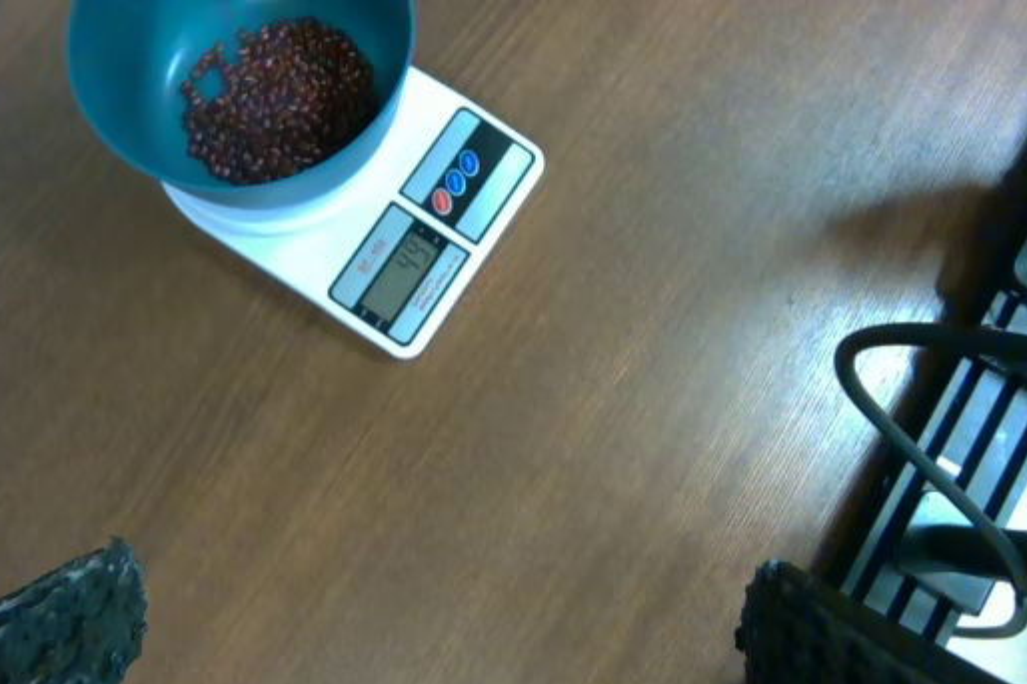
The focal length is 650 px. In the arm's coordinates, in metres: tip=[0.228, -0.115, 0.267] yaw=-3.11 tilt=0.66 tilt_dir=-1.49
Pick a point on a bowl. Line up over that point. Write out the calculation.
Bowl: at (124, 83)
Where the gripper would land: (469, 518)
Offset right in the image ≈ -0.183 m
Offset up in the image ≈ 0.223 m
Image right, in the arm's axes = (cos(yaw), sin(yaw)) = (cos(-3.11), sin(-3.11)) = (-1.000, -0.032)
Image up, in the arm's axes = (-sin(yaw), cos(yaw)) = (0.032, -1.000)
Move = offset right * image right + offset up * image up = -0.183 * (-1.000, -0.032) + 0.223 * (0.032, -1.000) = (0.190, -0.217) m
Target = tip + move = (0.228, -0.115) + (0.190, -0.217) = (0.418, -0.332) m
Length of the move = sqrt(0.190^2 + (-0.217)^2) = 0.288 m
Lined up before moving (within 0.02 m)? 0.288 >= 0.02, so no
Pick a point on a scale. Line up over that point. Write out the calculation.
Scale: at (414, 251)
Where the gripper would land: (469, 518)
Offset right in the image ≈ -0.033 m
Offset up in the image ≈ 0.151 m
Image right, in the arm's axes = (cos(yaw), sin(yaw)) = (cos(-3.11), sin(-3.11)) = (-1.000, -0.032)
Image up, in the arm's axes = (-sin(yaw), cos(yaw)) = (0.032, -1.000)
Move = offset right * image right + offset up * image up = -0.033 * (-1.000, -0.032) + 0.151 * (0.032, -1.000) = (0.038, -0.150) m
Target = tip + move = (0.228, -0.115) + (0.038, -0.150) = (0.266, -0.265) m
Length of the move = sqrt(0.038^2 + (-0.150)^2) = 0.155 m
Lined up before moving (within 0.02 m)? 0.155 >= 0.02, so no
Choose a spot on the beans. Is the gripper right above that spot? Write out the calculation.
Beans: at (274, 95)
Where the gripper would land: (469, 518)
Offset right in the image ≈ -0.113 m
Offset up in the image ≈ 0.234 m
Image right, in the arm's axes = (cos(yaw), sin(yaw)) = (cos(-3.11), sin(-3.11)) = (-1.000, -0.032)
Image up, in the arm's axes = (-sin(yaw), cos(yaw)) = (0.032, -1.000)
Move = offset right * image right + offset up * image up = -0.113 * (-1.000, -0.032) + 0.234 * (0.032, -1.000) = (0.120, -0.230) m
Target = tip + move = (0.228, -0.115) + (0.120, -0.230) = (0.348, -0.345) m
Length of the move = sqrt(0.120^2 + (-0.230)^2) = 0.259 m
Lined up (within 0.02 m)? 0.259 >= 0.02, so no
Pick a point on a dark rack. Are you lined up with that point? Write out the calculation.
Dark rack: at (984, 421)
Where the gripper would land: (469, 518)
Offset right in the image ≈ 0.289 m
Offset up in the image ≈ 0.056 m
Image right, in the arm's axes = (cos(yaw), sin(yaw)) = (cos(-3.11), sin(-3.11)) = (-1.000, -0.032)
Image up, in the arm's axes = (-sin(yaw), cos(yaw)) = (0.032, -1.000)
Move = offset right * image right + offset up * image up = 0.289 * (-1.000, -0.032) + 0.056 * (0.032, -1.000) = (-0.287, -0.065) m
Target = tip + move = (0.228, -0.115) + (-0.287, -0.065) = (-0.059, -0.180) m
Length of the move = sqrt((-0.287)^2 + (-0.065)^2) = 0.294 m
Lined up (within 0.02 m)? 0.294 >= 0.02, so no
